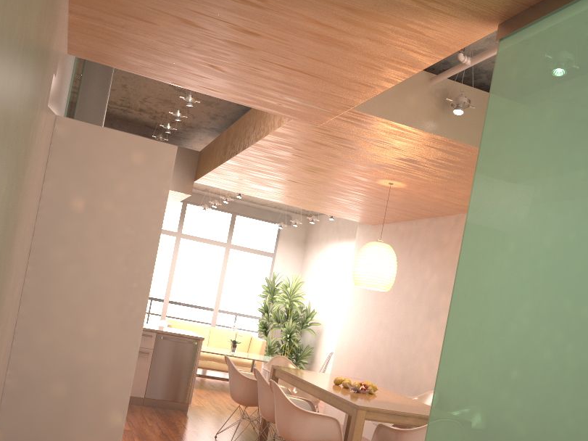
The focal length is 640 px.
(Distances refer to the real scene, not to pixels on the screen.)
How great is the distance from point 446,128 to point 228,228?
8.70 meters

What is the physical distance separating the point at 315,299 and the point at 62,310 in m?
8.86

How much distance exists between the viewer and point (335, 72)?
3304 mm

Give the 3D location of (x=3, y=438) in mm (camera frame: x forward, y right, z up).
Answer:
(3515, -1676, -1250)

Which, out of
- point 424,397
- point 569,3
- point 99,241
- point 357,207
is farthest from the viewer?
point 357,207

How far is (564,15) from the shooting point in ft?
7.24

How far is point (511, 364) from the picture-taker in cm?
200

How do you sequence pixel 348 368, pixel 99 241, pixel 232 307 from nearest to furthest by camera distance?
pixel 99 241, pixel 348 368, pixel 232 307

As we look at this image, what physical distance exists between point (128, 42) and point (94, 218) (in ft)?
3.38

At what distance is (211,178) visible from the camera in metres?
7.78

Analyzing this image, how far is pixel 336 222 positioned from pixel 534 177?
10086mm

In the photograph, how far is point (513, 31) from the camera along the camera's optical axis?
2.43 m

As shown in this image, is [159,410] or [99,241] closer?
[99,241]

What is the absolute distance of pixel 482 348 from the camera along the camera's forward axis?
84.6 inches

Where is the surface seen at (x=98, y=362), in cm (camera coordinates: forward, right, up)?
(373, -117, -85)

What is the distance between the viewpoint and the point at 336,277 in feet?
38.0

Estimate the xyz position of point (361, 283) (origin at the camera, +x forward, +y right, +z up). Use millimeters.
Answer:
(6039, 635, -600)

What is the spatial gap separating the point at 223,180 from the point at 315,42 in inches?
194

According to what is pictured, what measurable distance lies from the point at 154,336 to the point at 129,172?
3.81 m

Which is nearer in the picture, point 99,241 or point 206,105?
point 99,241

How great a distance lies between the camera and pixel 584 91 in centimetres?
203

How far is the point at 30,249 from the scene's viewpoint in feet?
12.0

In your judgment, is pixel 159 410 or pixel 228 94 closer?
pixel 228 94
